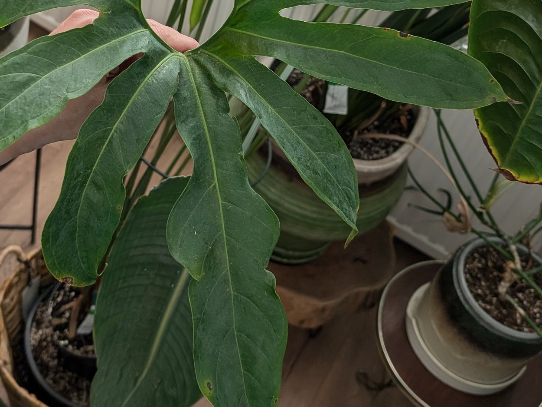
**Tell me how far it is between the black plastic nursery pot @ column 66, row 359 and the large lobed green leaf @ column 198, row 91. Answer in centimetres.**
~57 centimeters

